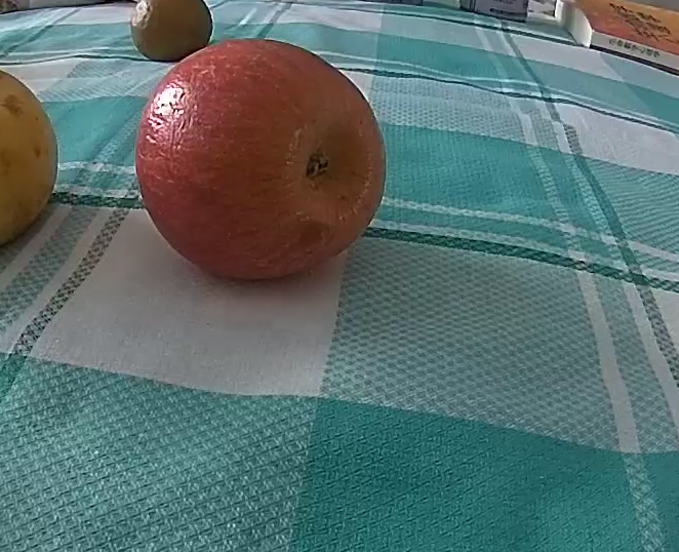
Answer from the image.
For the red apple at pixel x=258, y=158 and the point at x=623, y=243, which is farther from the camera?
Looks like the point at x=623, y=243.
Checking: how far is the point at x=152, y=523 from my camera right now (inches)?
Estimated at 4.4 in.
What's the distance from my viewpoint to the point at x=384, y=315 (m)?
Looks like 0.171 m.
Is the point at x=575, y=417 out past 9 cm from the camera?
Yep.
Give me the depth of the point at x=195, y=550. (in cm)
Depth: 10.8 cm.
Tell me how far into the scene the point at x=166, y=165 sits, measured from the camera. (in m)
Around 0.151 m.
